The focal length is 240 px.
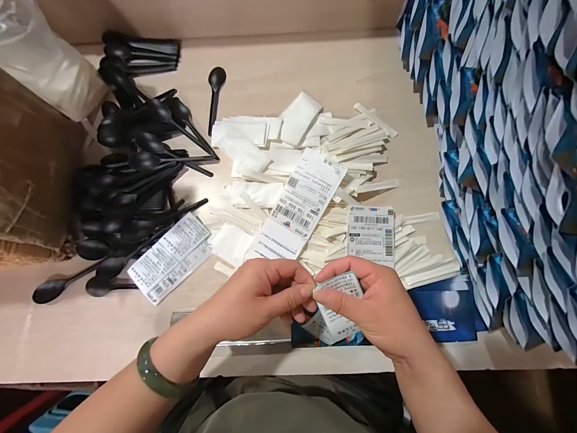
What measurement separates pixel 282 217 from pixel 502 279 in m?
0.30

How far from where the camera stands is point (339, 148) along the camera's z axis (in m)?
0.41

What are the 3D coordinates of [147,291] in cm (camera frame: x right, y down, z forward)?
(-23.2, 12.4, 39.8)

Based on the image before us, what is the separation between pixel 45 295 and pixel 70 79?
1.190 ft

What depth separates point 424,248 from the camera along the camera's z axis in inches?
15.29

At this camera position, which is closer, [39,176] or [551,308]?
[551,308]

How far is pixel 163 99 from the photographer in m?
0.46

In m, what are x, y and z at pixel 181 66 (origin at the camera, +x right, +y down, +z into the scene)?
(-0.210, -0.294, 0.475)

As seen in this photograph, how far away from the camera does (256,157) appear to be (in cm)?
41.0

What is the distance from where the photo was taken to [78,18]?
0.44m

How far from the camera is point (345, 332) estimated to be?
272 mm

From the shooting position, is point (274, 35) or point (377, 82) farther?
point (274, 35)

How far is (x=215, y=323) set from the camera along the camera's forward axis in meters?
0.23

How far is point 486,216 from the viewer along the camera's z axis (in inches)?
12.55

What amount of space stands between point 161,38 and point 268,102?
0.826 feet

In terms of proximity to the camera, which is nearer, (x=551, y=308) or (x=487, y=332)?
(x=551, y=308)

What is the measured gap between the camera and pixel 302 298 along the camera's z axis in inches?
10.33

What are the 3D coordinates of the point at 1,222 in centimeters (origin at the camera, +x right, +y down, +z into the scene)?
(-36.0, 0.8, 30.4)

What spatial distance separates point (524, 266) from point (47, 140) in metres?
0.67

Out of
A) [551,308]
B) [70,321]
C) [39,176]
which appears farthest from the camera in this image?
[70,321]

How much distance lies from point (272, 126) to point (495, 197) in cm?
34.4

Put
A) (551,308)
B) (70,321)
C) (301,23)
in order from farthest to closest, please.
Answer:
1. (301,23)
2. (70,321)
3. (551,308)

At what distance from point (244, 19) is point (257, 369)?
2.045 feet
